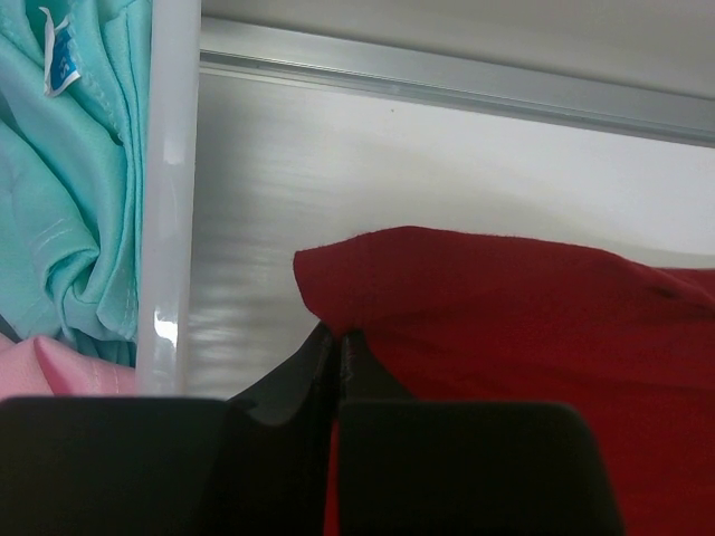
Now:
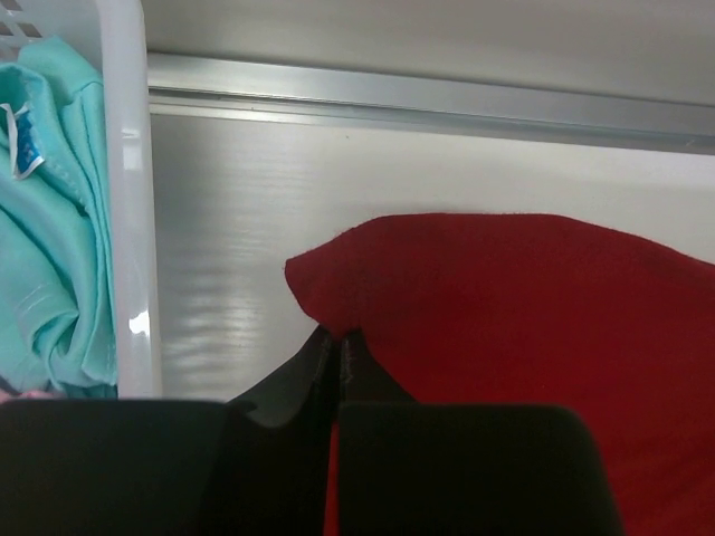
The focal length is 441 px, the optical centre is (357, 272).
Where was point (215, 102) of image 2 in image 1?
[257, 69]
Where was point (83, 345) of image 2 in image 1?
[101, 285]
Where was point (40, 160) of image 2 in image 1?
[76, 75]
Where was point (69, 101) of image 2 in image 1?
[113, 15]
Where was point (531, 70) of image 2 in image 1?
[585, 58]
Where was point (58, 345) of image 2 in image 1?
[74, 285]
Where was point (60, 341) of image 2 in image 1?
[77, 280]
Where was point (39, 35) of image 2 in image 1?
out of view
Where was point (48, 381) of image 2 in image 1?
[59, 328]
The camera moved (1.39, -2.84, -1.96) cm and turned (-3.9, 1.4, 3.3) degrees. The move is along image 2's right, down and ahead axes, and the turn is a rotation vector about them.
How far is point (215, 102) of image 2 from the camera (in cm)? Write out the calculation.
In image 1: (257, 69)
Lens distortion: small
Corrected for the turn = (257, 69) rotated by (3.9, -1.4, -3.3) degrees = (229, 37)
Disparity in y = 37 - 102 = -65 px
Pixels from centre = 37 - 272 = -235 px
Depth = (focal length × move down - pixels from centre × move ahead) / disparity = (441 × (-2.84) - (-235) × (-1.96)) / (-65) = (-1252.44 - 460.6) / (-65) = -1713.04 / (-65) = 26.4 cm
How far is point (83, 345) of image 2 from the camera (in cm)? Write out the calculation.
In image 1: (101, 285)
Lens distortion: small
Corrected for the turn = (101, 285) rotated by (3.9, -1.4, -3.3) degrees = (87, 270)
Disparity in y = 270 - 345 = -75 px
Pixels from centre = 270 - 272 = -2 px
Depth = (focal length × move down - pixels from centre × move ahead) / disparity = (441 × (-2.84) - (-2) × (-1.96)) / (-75) = (-1252.44 - 3.92) / (-75) = -1256.36 / (-75) = 16.8 cm
